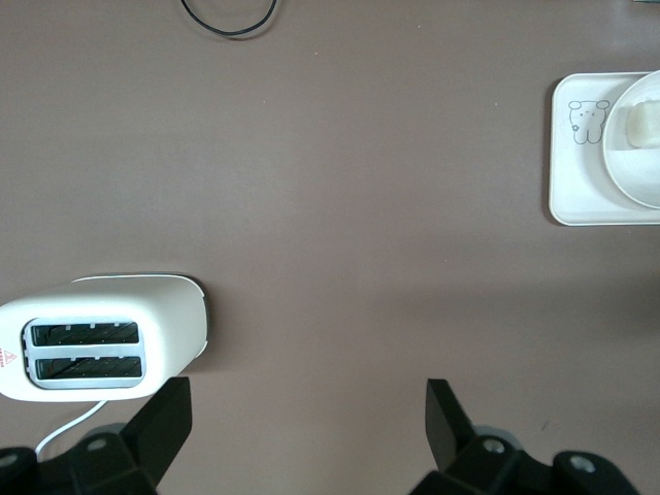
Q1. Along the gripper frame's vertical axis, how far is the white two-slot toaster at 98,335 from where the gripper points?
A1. 7.2 cm down

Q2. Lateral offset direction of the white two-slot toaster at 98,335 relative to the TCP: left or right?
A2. left

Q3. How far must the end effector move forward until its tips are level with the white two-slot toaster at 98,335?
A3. ~32.7 cm

